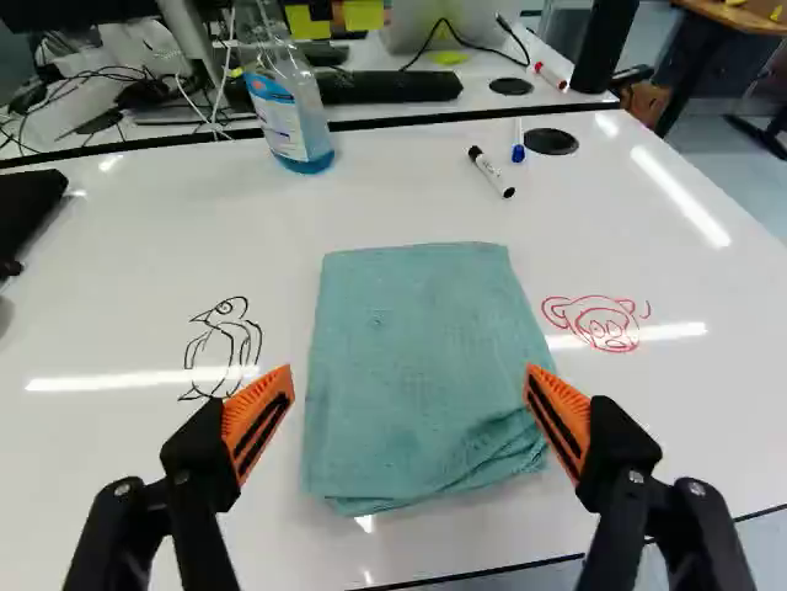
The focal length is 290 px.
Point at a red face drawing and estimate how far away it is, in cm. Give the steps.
Pixel: (603, 320)
Edge pixels: (553, 324), (637, 324)
Size in the image = 637 − 553 = 84 px
Physical size ≈ 8.0 cm
Distance = focal length × physical size / size in the image = 290 × 8.0 / 84 = 27.6 cm
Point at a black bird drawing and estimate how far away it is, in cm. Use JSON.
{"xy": [225, 350], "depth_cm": 27.2}
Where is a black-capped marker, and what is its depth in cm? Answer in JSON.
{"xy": [476, 154], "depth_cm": 43.5}
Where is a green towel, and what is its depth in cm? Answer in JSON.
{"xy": [427, 333], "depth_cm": 25.9}
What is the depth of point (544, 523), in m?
0.19
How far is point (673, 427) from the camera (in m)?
0.22
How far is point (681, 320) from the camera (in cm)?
27.8
